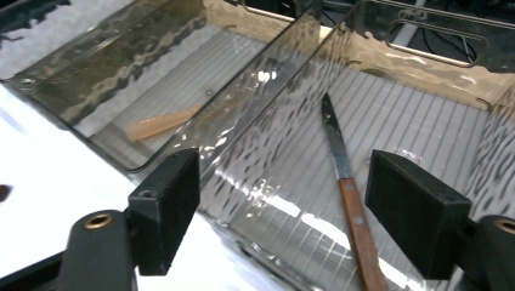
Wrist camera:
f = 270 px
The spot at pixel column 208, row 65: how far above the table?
0.0 centimetres
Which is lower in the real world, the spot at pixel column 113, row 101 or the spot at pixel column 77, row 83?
The spot at pixel column 113, row 101
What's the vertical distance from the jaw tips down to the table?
11.7 centimetres
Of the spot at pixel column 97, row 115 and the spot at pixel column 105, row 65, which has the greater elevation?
The spot at pixel column 105, row 65
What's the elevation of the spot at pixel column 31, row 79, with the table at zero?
6.8 centimetres
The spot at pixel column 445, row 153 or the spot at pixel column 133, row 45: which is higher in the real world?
The spot at pixel column 133, row 45
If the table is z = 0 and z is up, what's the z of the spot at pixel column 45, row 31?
3.8 centimetres
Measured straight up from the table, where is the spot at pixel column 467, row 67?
2.6 centimetres
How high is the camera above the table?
21.4 centimetres
